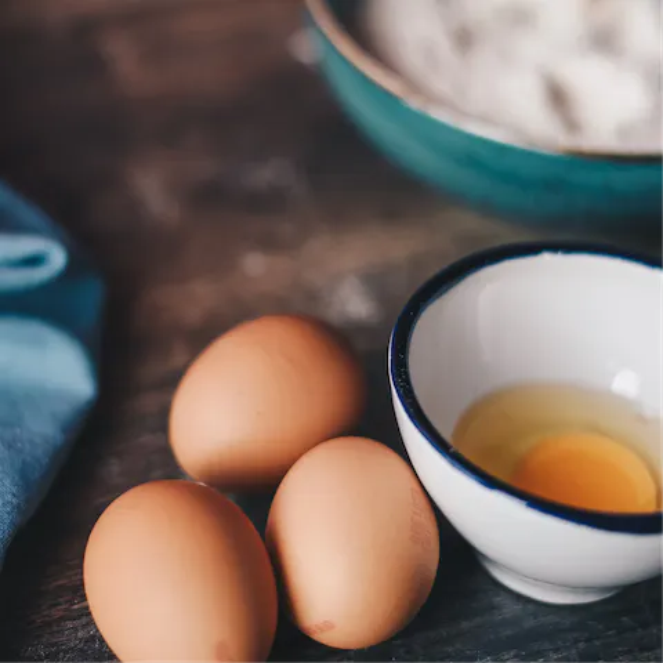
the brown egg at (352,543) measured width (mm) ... 43
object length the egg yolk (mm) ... 40
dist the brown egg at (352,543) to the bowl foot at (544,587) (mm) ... 60
